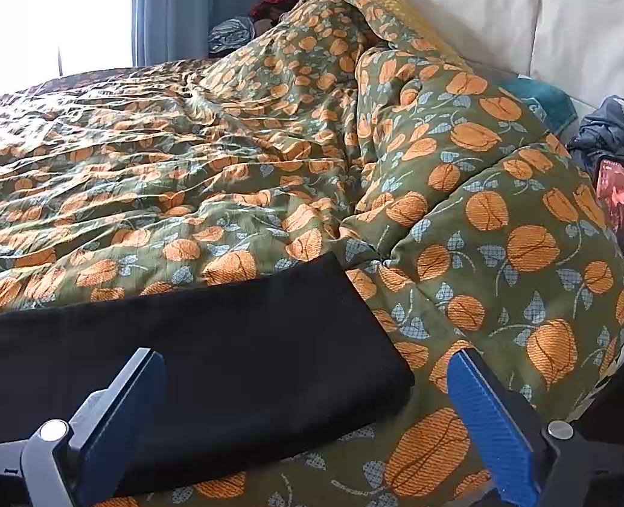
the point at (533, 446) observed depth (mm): 62
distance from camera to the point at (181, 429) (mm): 161
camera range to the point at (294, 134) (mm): 625
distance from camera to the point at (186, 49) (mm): 1964
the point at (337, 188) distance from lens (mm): 432
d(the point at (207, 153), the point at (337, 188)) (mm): 241
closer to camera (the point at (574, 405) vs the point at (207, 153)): point at (574, 405)
